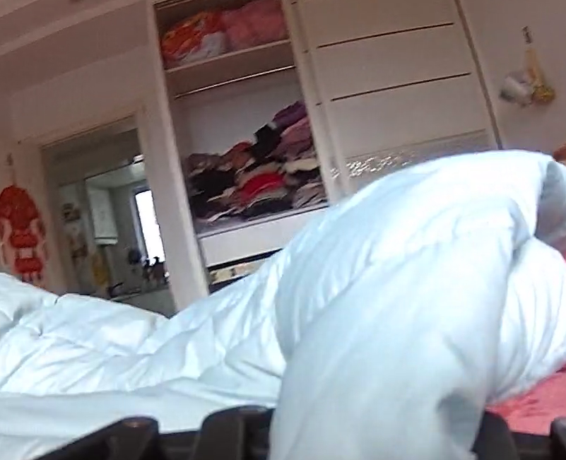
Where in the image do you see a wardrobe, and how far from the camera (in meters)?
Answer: 249,133, 2.96 metres
